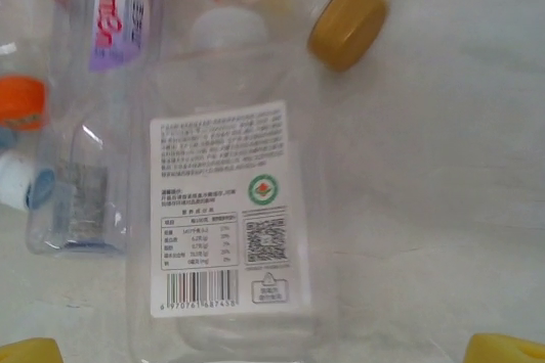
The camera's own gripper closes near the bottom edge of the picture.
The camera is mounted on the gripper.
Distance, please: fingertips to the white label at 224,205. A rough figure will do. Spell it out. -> eight centimetres
